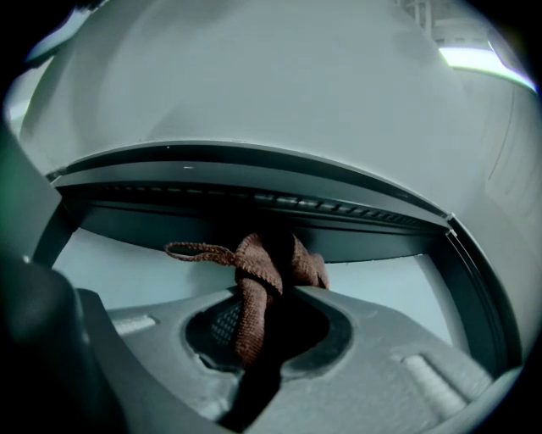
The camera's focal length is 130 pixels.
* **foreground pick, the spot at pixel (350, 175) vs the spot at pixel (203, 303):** spot at pixel (203, 303)
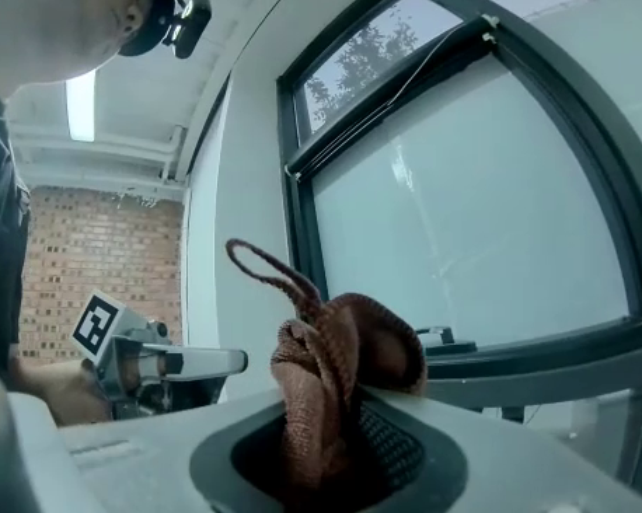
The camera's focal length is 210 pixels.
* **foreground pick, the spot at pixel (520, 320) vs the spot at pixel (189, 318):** spot at pixel (520, 320)
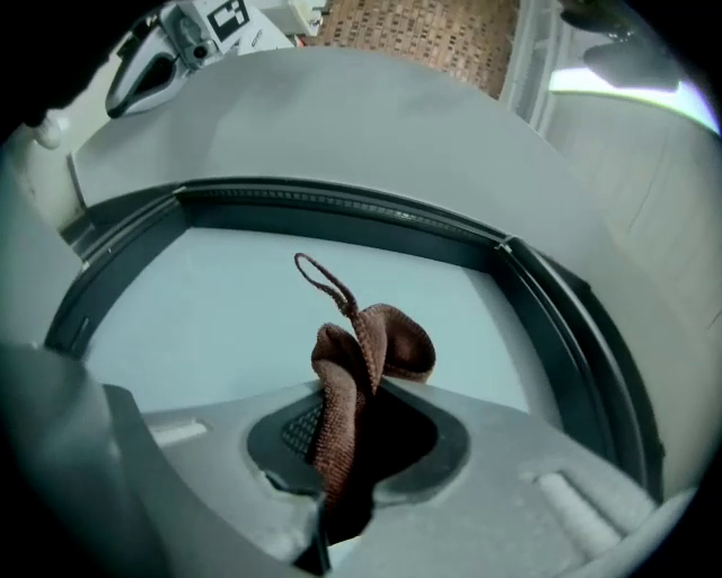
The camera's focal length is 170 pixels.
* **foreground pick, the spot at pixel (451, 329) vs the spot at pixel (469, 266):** spot at pixel (451, 329)
